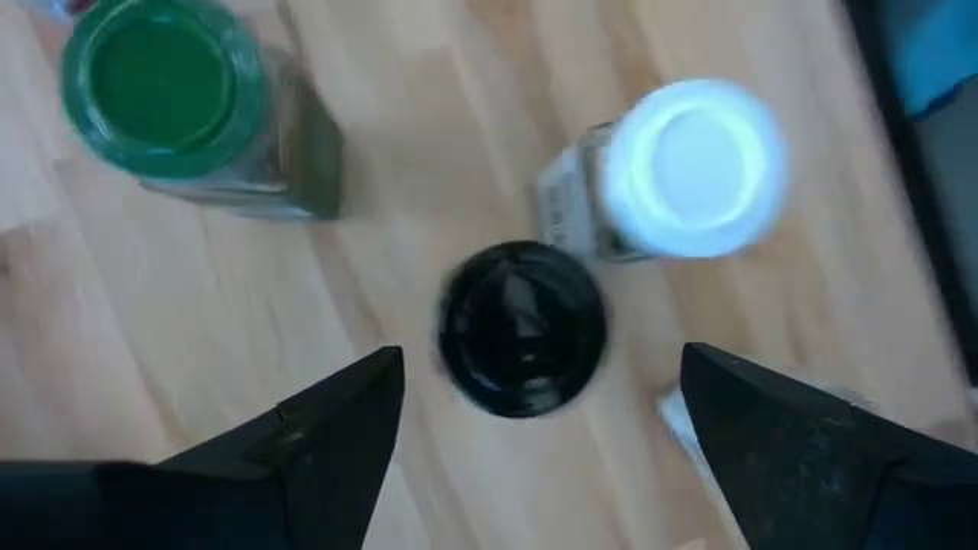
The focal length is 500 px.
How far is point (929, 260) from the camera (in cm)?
24.6
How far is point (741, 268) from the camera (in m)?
0.236
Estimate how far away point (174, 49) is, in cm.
10.8
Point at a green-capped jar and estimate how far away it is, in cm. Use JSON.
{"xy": [161, 84], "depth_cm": 10.8}
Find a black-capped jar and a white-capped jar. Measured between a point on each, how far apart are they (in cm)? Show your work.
Black-capped jar: pixel (521, 327), depth ≈ 12.2 cm
White-capped jar: pixel (691, 165), depth ≈ 12.3 cm
Offset across the image ≈ 5.9 cm
Depth offset = 12.3 − 12.2 = 0.1 cm
Total distance = √(offset across the image² + depth offset²) = √(5.9² + 0.1²) = 5.9 cm
